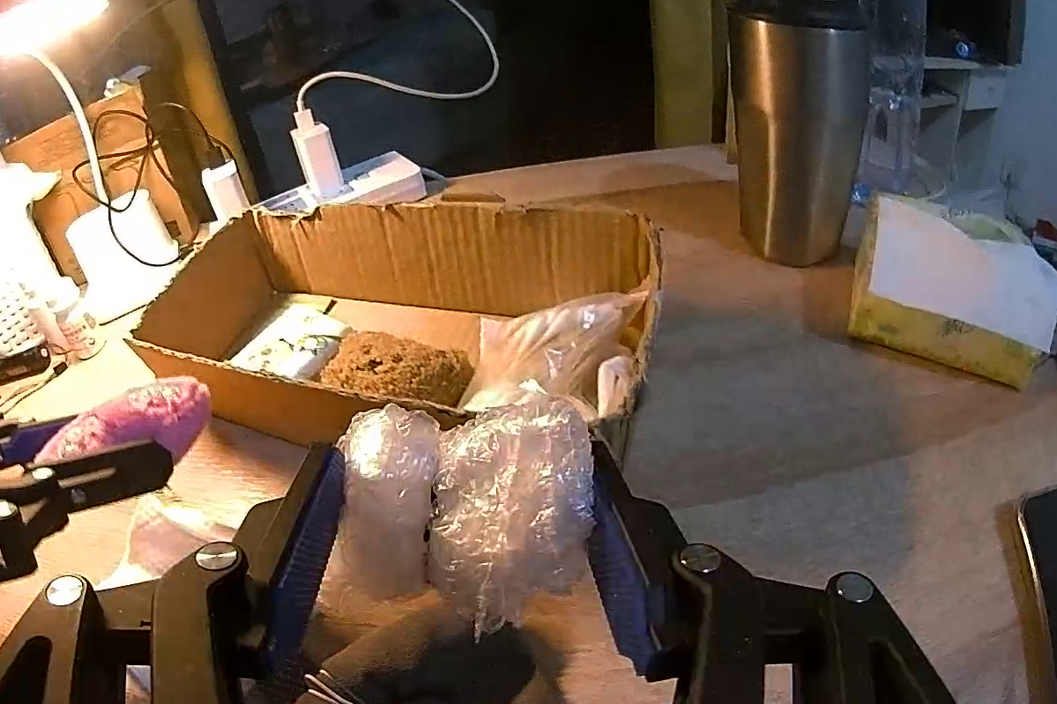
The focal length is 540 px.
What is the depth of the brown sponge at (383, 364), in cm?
26.2
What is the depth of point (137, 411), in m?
0.165
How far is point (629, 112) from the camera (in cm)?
93.3
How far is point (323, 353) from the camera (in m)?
0.279
